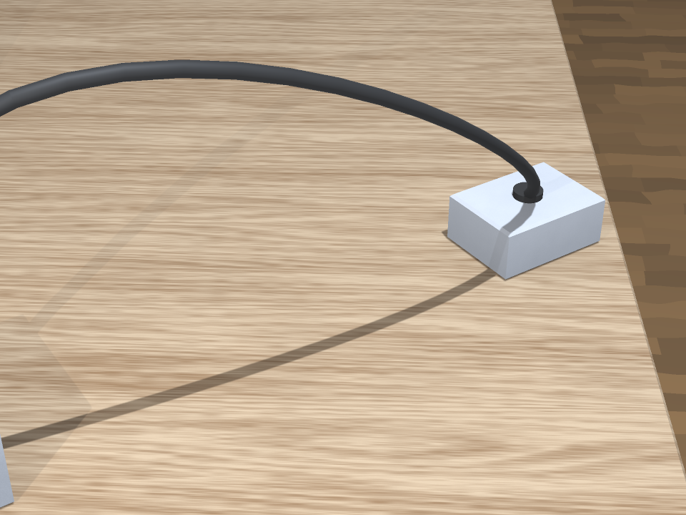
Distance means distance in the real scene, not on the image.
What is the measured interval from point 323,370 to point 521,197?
0.198m

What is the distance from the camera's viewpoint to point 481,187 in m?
0.845

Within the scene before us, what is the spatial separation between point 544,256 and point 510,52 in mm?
361

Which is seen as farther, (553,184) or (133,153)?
(133,153)

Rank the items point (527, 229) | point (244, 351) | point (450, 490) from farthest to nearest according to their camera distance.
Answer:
point (527, 229), point (244, 351), point (450, 490)

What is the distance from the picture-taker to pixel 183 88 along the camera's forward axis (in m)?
1.064

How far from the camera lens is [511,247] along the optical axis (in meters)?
0.800

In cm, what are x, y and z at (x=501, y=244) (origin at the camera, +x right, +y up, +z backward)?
(10.6, 0.9, -80.4)

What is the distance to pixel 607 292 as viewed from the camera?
80.2 centimetres

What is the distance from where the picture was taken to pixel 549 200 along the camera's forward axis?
829 mm

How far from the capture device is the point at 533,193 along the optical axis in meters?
0.807

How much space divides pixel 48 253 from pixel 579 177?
406 millimetres

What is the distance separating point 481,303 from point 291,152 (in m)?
0.247

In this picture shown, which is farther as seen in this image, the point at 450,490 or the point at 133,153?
the point at 133,153

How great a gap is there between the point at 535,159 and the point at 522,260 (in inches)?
6.54

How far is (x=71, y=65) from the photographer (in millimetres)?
1105

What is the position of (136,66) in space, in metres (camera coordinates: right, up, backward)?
(-0.091, 0.085, -0.530)

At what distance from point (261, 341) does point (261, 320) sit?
0.075ft

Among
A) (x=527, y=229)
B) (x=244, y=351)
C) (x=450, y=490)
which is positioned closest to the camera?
(x=450, y=490)

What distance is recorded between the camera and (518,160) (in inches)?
28.86

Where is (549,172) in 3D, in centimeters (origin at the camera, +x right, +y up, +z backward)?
(14.9, 6.1, -86.2)

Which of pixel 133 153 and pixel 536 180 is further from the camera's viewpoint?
pixel 133 153

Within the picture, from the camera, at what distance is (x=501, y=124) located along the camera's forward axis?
1006mm
